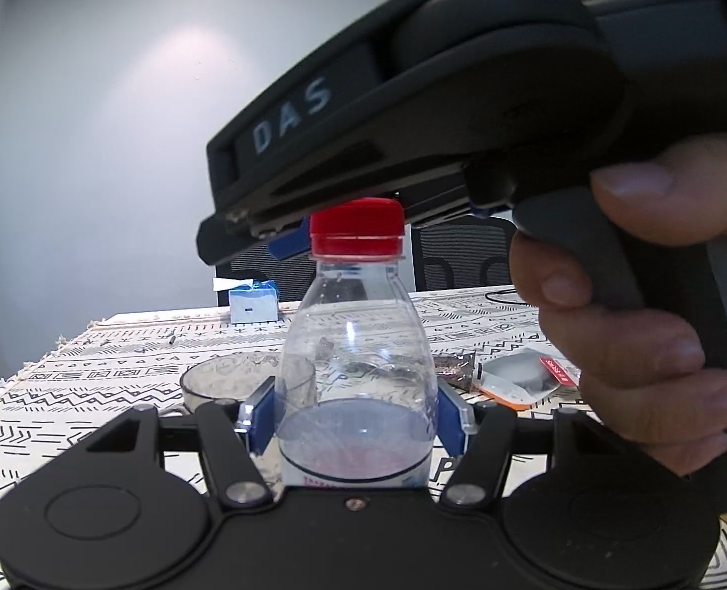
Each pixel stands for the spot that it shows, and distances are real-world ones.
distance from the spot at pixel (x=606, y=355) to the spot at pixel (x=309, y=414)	9 centimetres
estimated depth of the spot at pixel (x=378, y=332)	12 centimetres
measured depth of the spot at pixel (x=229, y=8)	176 centimetres
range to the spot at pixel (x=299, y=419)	12 centimetres
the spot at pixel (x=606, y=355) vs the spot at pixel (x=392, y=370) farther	the spot at pixel (x=392, y=370)
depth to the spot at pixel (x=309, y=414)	12 centimetres
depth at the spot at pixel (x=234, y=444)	8 centimetres
